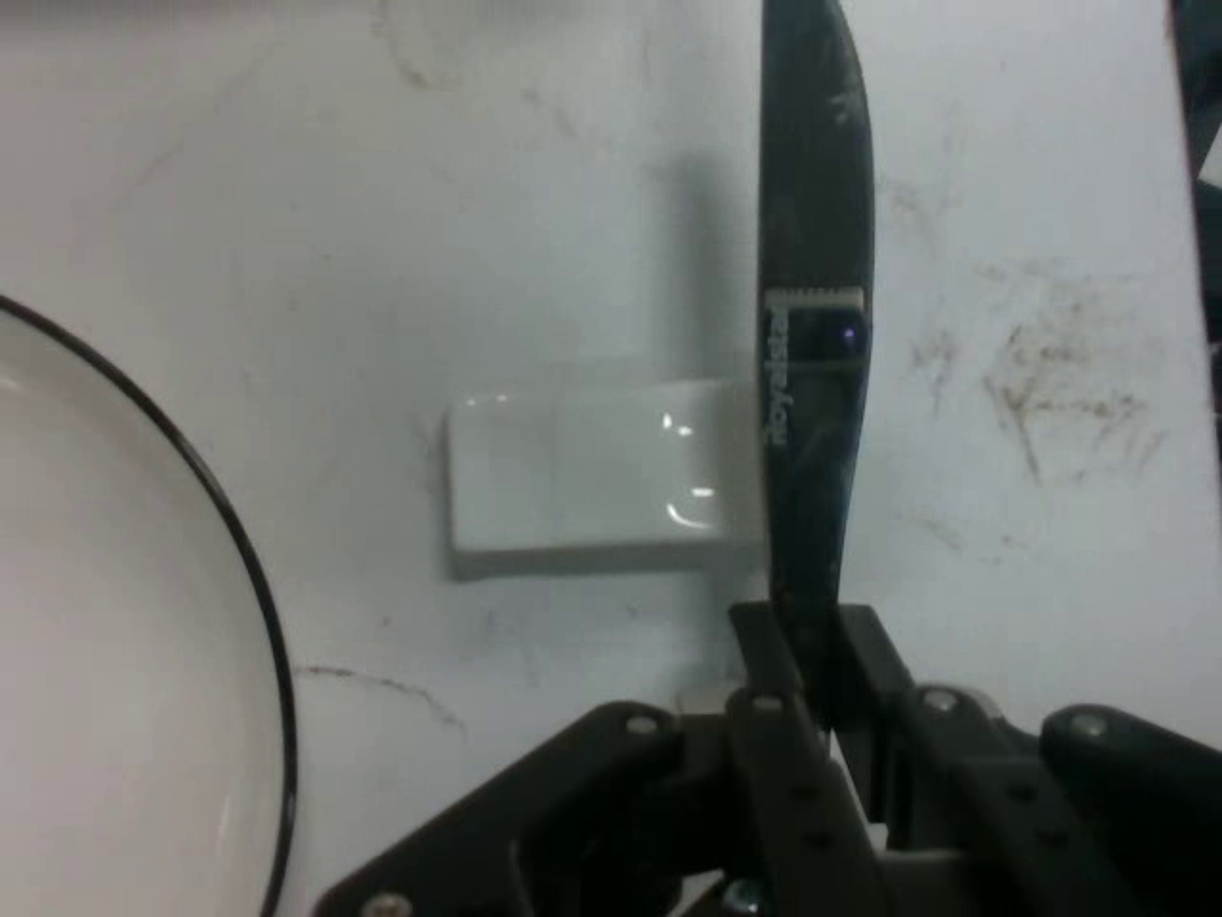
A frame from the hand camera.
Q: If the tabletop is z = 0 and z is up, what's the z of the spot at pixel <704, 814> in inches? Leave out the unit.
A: 3.6
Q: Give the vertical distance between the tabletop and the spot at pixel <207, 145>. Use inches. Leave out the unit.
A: 0.0
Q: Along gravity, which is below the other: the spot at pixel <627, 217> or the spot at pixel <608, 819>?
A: spot at pixel <627, 217>
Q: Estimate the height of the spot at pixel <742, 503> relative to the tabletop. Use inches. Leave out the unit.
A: 0.6
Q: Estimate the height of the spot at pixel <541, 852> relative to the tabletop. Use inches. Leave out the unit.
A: 4.4
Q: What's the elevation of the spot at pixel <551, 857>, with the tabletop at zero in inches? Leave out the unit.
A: 4.3
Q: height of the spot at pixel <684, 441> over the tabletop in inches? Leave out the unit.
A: 0.6
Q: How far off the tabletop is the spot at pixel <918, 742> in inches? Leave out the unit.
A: 3.7
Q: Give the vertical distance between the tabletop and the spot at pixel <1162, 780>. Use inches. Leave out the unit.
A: 4.0
